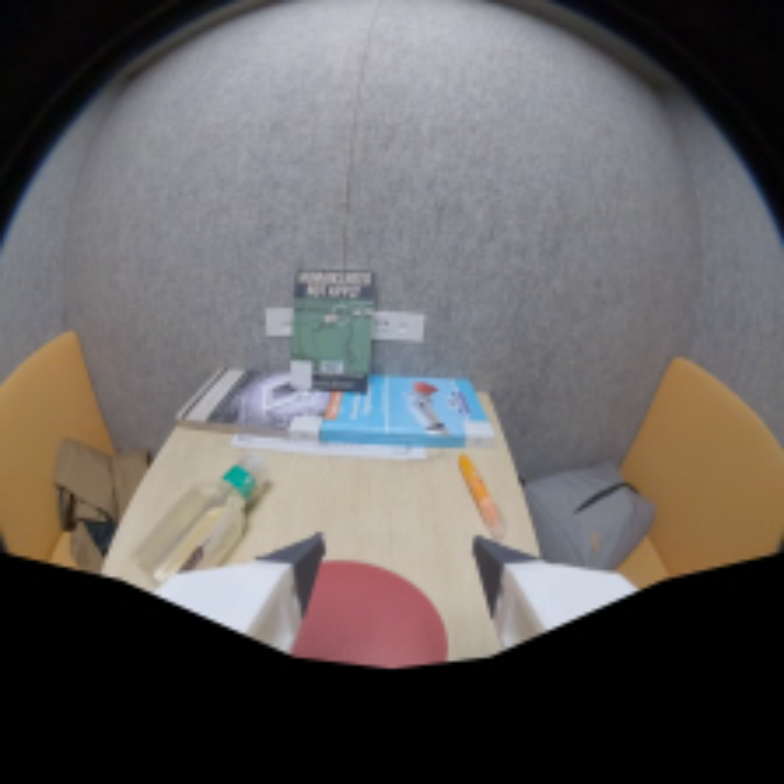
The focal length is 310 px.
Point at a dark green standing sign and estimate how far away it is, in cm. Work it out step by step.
Position in the image: (334, 327)
Edge pixels: (334, 271), (334, 390)
Size in the image = 390 - 271 = 119 px
Physical size: about 20.5 cm
Depth = focal length * physical size / size in the image = 310 * 20.5 / 119 = 53.4 cm
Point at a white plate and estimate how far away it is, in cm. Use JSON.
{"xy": [400, 327], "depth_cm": 54.3}
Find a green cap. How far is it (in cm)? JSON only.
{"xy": [239, 481], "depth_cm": 28.7}
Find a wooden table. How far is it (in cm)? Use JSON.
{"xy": [404, 498], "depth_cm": 35.1}
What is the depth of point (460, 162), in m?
0.40
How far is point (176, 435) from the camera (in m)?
0.41
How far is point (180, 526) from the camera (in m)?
0.24
